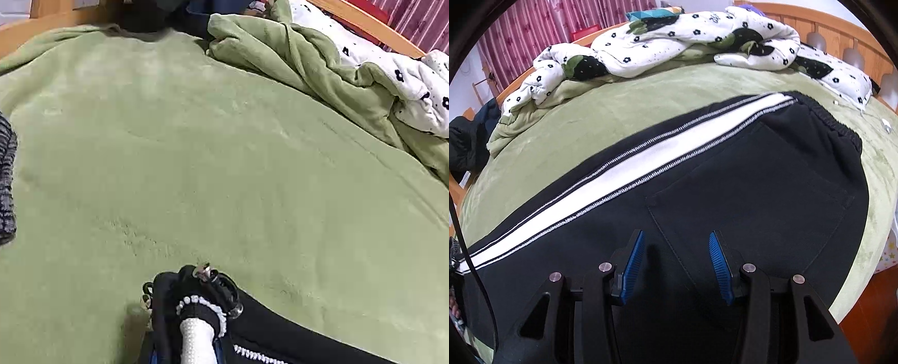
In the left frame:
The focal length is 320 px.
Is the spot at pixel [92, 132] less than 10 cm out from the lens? no
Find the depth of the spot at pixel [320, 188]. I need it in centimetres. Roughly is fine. Its depth is about 33 cm.
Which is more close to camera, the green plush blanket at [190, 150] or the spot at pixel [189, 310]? The spot at pixel [189, 310] is nearer.
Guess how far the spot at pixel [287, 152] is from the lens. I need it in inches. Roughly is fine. I'd say 14 in.
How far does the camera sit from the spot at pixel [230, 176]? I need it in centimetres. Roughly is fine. Roughly 28 cm from the viewpoint.
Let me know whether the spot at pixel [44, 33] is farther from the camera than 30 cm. yes
